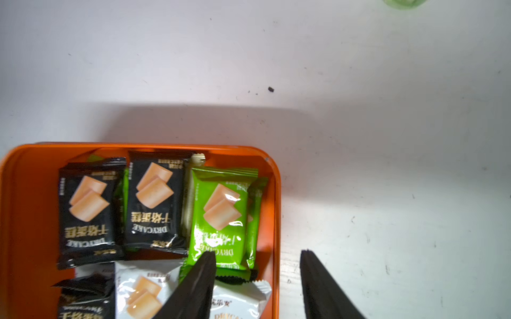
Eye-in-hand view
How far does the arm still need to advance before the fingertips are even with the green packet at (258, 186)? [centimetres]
Approx. 6.2 cm

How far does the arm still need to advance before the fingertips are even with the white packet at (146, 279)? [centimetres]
Approx. 1.9 cm

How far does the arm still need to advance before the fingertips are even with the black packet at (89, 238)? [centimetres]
Approx. 3.3 cm

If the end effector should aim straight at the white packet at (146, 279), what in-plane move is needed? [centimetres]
Left by 8.3 cm; down by 4.9 cm

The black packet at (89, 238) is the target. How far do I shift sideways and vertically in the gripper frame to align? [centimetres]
Left by 12.8 cm; down by 2.5 cm

